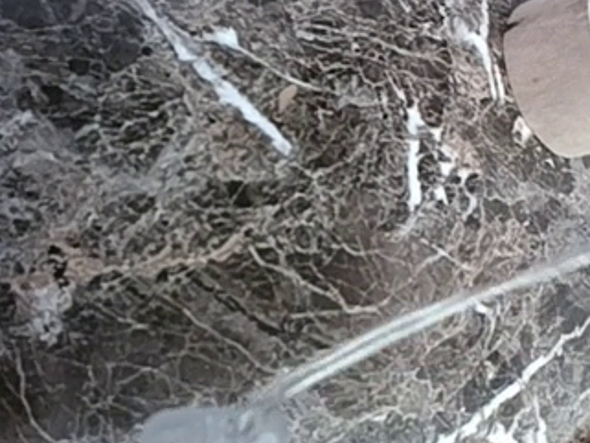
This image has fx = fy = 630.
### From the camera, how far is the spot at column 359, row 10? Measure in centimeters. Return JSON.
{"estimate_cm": 22.3}

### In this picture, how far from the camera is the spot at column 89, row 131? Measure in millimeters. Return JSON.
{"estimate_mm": 168}

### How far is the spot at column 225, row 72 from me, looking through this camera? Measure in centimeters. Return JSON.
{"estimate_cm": 19.2}

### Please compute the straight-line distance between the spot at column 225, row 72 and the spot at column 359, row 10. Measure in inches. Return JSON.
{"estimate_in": 2.5}

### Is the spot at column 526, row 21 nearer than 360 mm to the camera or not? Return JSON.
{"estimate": true}

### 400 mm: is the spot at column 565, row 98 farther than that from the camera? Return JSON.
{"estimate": false}

